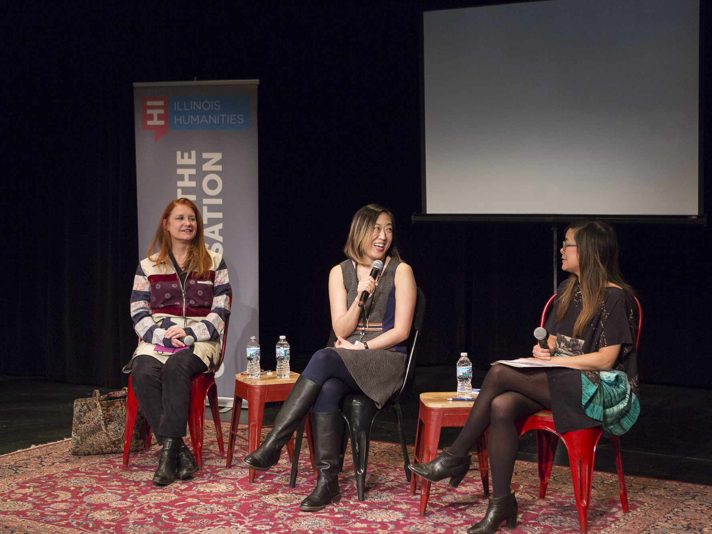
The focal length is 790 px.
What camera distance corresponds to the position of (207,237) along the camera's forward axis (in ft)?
15.8

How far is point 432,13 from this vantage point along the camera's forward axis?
509 cm

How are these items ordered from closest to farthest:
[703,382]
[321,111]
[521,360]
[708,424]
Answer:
1. [521,360]
2. [708,424]
3. [703,382]
4. [321,111]

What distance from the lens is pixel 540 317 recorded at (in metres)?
6.28

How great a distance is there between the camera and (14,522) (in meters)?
2.87

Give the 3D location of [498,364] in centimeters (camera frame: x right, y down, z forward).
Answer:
(53, 37, 293)

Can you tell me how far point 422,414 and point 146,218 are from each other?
8.46ft

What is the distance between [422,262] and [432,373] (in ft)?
3.11

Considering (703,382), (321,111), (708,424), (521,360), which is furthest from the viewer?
(321,111)

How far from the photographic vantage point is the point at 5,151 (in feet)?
20.3

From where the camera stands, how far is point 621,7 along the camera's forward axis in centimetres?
454

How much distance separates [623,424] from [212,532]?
1.51 metres

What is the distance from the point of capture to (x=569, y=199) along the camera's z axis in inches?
189

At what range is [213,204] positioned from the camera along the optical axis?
482cm

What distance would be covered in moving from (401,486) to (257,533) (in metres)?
0.76

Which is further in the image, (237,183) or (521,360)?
(237,183)

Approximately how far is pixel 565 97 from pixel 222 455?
9.46ft

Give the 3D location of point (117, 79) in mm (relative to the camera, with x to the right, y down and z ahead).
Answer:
(-1771, -1393, 5877)

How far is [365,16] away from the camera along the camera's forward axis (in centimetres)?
639

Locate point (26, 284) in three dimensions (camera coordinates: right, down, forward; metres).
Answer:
(-2.64, 0.14, 6.34)

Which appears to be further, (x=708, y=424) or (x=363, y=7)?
(x=363, y=7)

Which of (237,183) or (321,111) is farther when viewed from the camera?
(321,111)

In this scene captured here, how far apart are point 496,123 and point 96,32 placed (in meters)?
3.08
